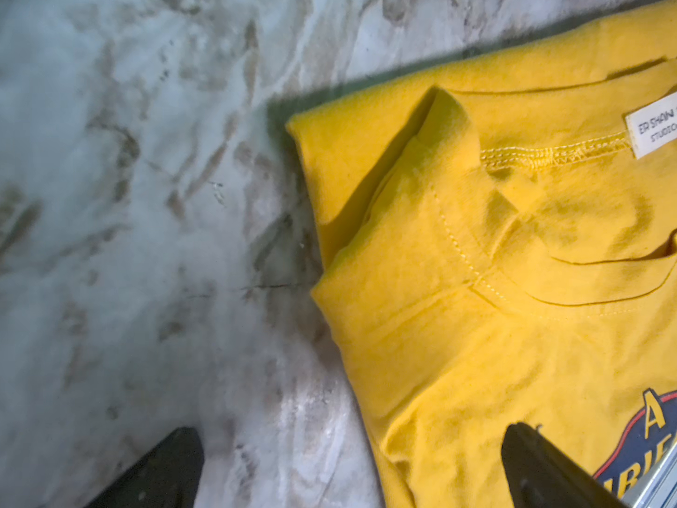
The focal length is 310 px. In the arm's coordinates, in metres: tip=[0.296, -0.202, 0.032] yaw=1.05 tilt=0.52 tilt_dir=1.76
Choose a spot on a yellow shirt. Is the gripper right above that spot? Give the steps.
Yellow shirt: pixel (545, 284)
Where the gripper would land: (332, 403)
Gap right in the picture ~ 0.088 m
Gap up in the picture ~ 0.035 m
Picture right, in the arm's axes = (cos(yaw), sin(yaw)) = (cos(1.05), sin(1.05)) = (0.498, 0.867)
Picture up, in the arm's axes = (-sin(yaw), cos(yaw)) = (-0.867, 0.498)
Move = gap right * picture right + gap up * picture up = 0.088 * (0.498, 0.867) + 0.035 * (-0.867, 0.498) = (0.013, 0.094) m
Goal = tip + move = (0.296, -0.202) + (0.013, 0.094) = (0.309, -0.108) m
Distance to move = sqrt(0.013**2 + 0.094**2) = 0.095 m
Lined up (within 0.02 m)? 0.095 >= 0.02, so no
